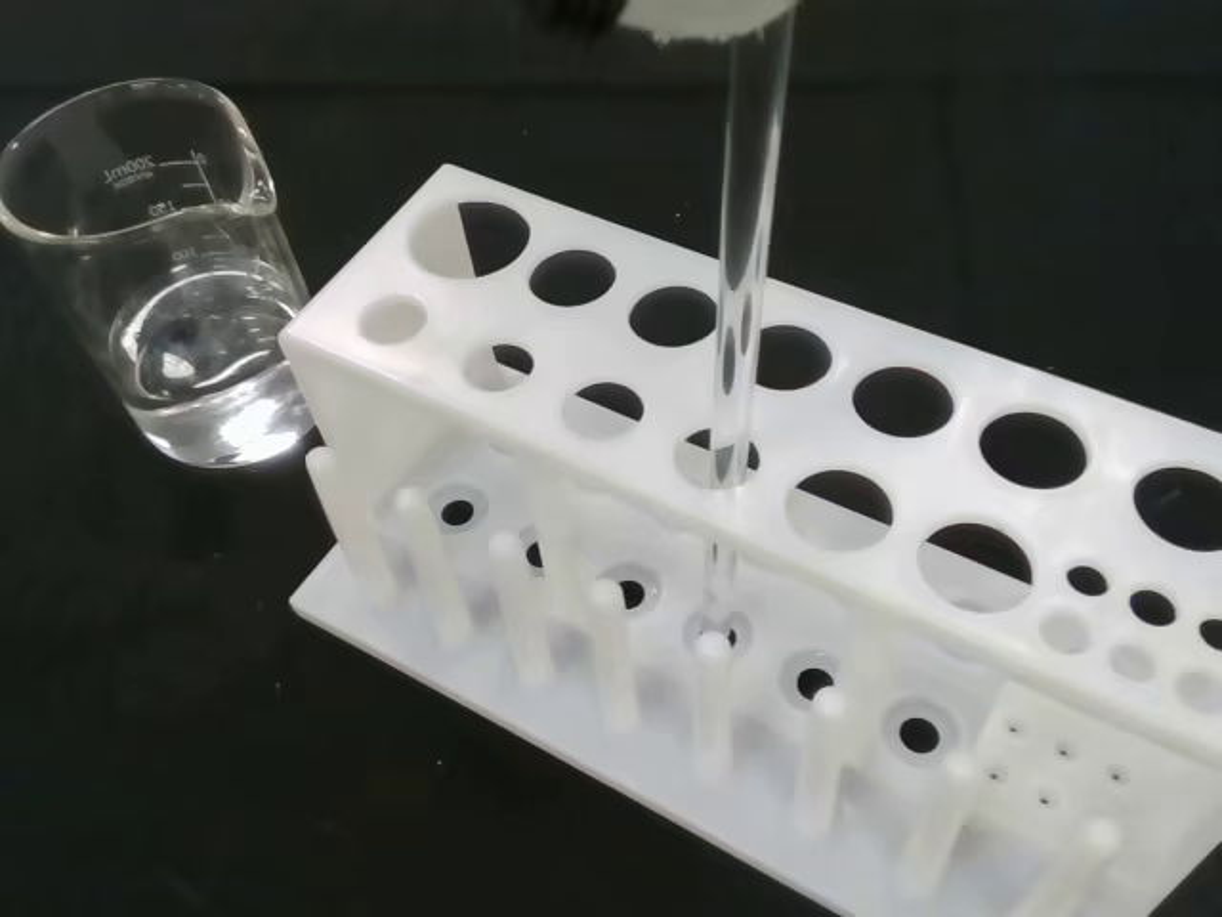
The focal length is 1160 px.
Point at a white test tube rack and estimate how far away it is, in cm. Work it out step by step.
Pixel: (927, 721)
Endpoints: (671, 818), (849, 308)
Size in the image = sqrt((849 - 671)^2 + (818 - 308)^2) = 540 px
Physical size ≈ 13.1 cm
Depth = focal length * physical size / size in the image = 1160 * 13.1 / 540 = 28.1 cm
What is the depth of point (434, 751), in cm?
30.8
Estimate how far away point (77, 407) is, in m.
0.386
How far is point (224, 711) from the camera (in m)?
0.318
